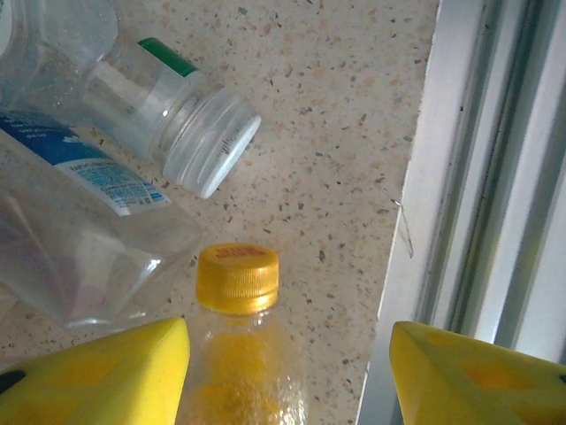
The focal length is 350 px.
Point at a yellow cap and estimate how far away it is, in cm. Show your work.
Pixel: (237, 280)
Opposite edges: (196, 279), (279, 279)
Apparent size = 279 - 196 = 83 px
True size: about 2.9 cm
Distance from the camera = focal length * true size / apparent size = 350 * 2.9 / 83 = 12.2 cm
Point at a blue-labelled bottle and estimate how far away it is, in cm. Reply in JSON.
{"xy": [80, 204], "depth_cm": 11.3}
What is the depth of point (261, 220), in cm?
15.6
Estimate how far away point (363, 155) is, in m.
0.15
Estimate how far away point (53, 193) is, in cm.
11.3
